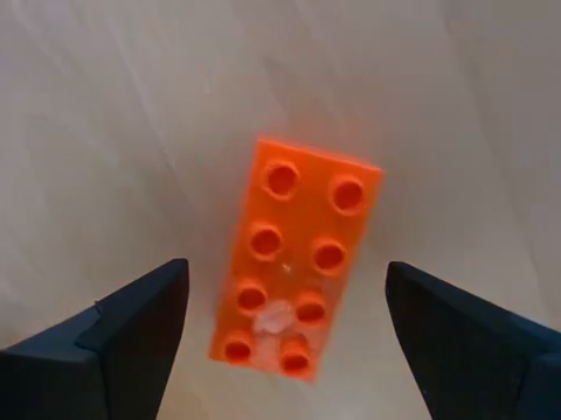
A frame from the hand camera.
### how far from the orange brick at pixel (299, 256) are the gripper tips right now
8mm

